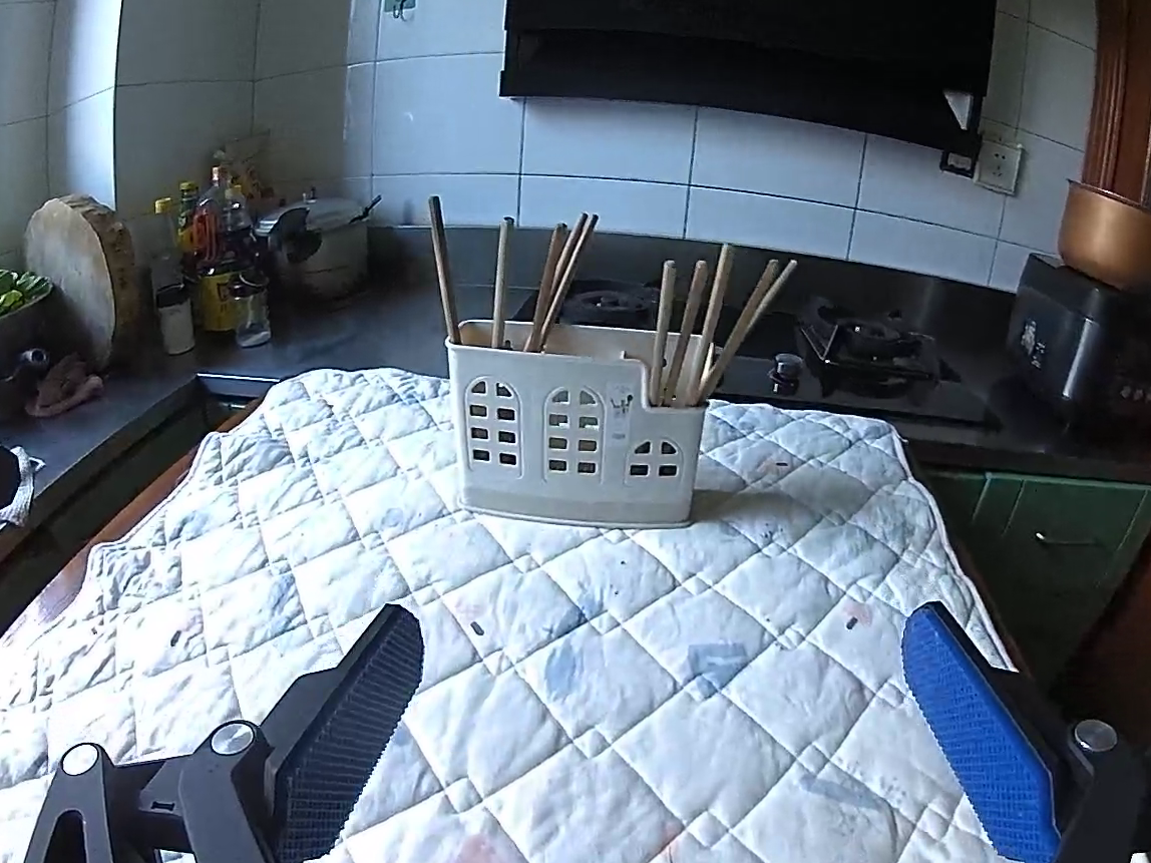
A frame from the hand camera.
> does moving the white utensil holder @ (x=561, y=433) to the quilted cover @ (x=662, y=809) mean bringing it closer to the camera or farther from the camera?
closer
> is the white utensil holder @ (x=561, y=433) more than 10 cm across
yes
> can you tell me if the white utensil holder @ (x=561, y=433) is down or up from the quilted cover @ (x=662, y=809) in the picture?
up
